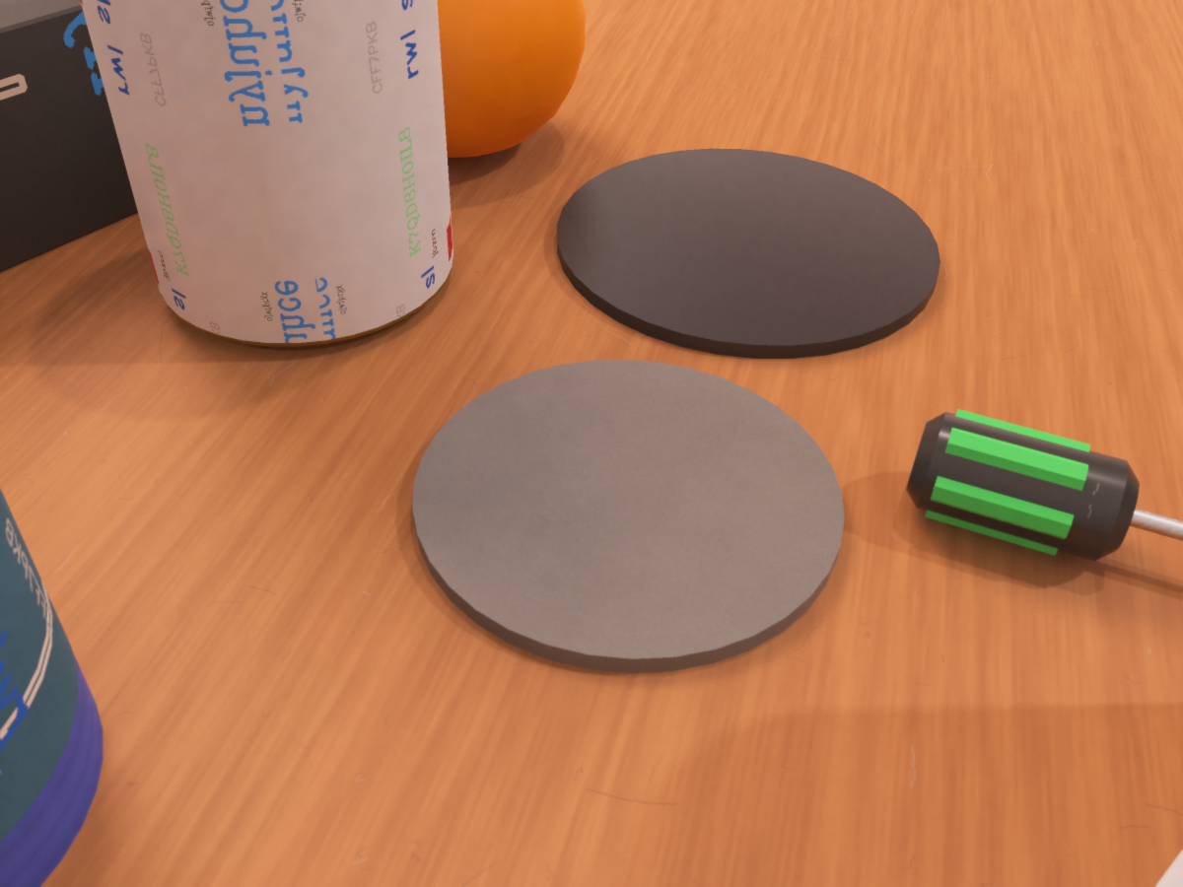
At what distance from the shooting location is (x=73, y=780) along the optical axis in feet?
0.54

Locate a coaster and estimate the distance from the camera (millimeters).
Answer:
[747, 253], 293 millimeters

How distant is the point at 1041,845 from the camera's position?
0.17 meters

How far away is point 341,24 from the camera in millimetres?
214

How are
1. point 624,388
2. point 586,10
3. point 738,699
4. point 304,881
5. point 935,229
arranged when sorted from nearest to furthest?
point 304,881 < point 738,699 < point 624,388 < point 935,229 < point 586,10

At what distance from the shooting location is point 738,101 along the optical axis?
376 mm

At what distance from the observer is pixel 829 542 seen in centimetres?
21.2

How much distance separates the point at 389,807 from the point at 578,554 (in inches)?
2.32

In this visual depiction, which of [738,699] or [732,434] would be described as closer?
[738,699]

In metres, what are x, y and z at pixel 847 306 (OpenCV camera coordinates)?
(0.064, -0.034, 0.275)

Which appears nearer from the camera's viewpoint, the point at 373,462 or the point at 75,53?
the point at 373,462

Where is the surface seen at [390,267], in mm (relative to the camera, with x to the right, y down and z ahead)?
(-46, -41, 254)

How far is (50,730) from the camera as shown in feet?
0.51

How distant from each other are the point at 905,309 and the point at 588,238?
0.09 meters

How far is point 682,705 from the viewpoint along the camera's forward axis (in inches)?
7.39

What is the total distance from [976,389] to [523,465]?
110 mm

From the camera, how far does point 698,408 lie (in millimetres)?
243

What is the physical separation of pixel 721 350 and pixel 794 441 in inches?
1.50
